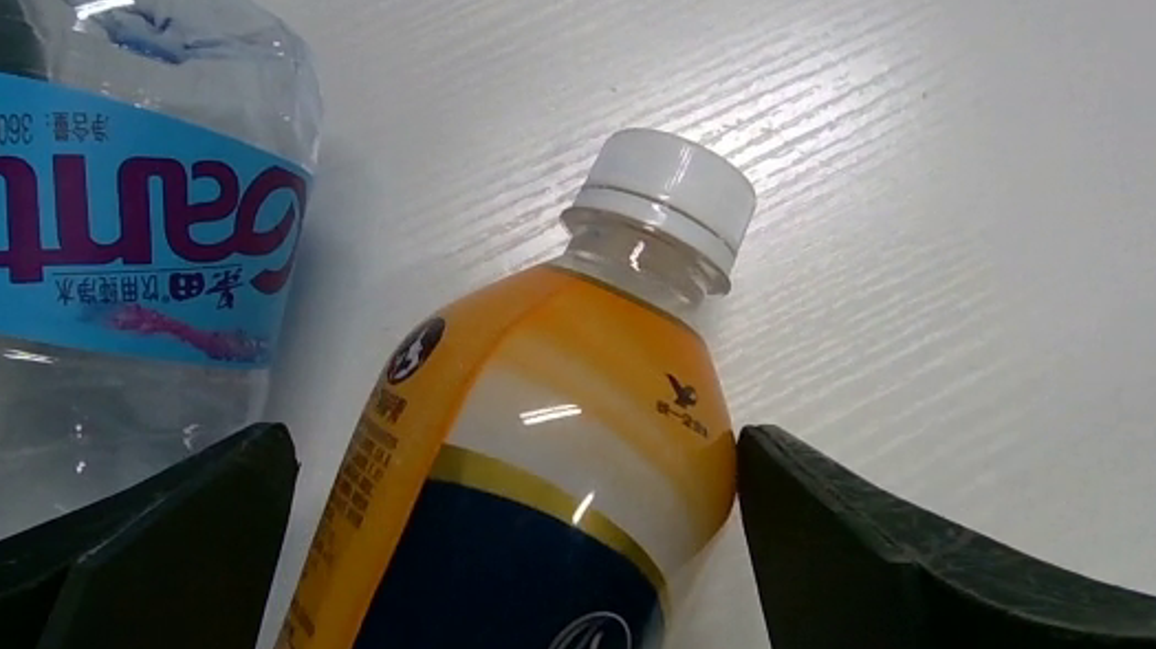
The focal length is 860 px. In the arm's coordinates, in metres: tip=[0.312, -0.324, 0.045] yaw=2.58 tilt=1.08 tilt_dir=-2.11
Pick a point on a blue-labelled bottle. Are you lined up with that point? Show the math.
Blue-labelled bottle: pixel (104, 174)
Going straight down, the gripper lands at: (509, 440)
Gap right in the picture ≈ -0.056 m
Gap up in the picture ≈ 0.036 m
Picture right, in the arm's axes = (cos(yaw), sin(yaw)) = (cos(2.58), sin(2.58)) = (-0.846, 0.533)
Picture up, in the arm's axes = (-sin(yaw), cos(yaw)) = (-0.533, -0.846)
Move = gap right · picture right + gap up · picture up = -0.056 · (-0.846, 0.533) + 0.036 · (-0.533, -0.846) = (0.028, -0.060) m
New position = tip + move = (0.312, -0.324) + (0.028, -0.060) = (0.340, -0.384) m
Length of the move = √(0.028² + (-0.060)²) = 0.066 m
Lined up (within 0.02 m)? 0.066 ≥ 0.02, so no
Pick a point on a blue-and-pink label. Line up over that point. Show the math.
Blue-and-pink label: pixel (69, 218)
Going straight down, the gripper lands at: (509, 440)
Gap right in the picture ≈ -0.061 m
Gap up in the picture ≈ 0.029 m
Picture right, in the arm's axes = (cos(yaw), sin(yaw)) = (cos(2.58), sin(2.58)) = (-0.846, 0.533)
Picture up, in the arm's axes = (-sin(yaw), cos(yaw)) = (-0.533, -0.846)
Move = gap right · picture right + gap up · picture up = -0.061 · (-0.846, 0.533) + 0.029 · (-0.533, -0.846) = (0.036, -0.057) m
New position = tip + move = (0.312, -0.324) + (0.036, -0.057) = (0.348, -0.381) m
Length of the move = √(0.036² + (-0.057)²) = 0.067 m
Lined up before the move (within 0.02 m)? 0.067 ≥ 0.02, so no
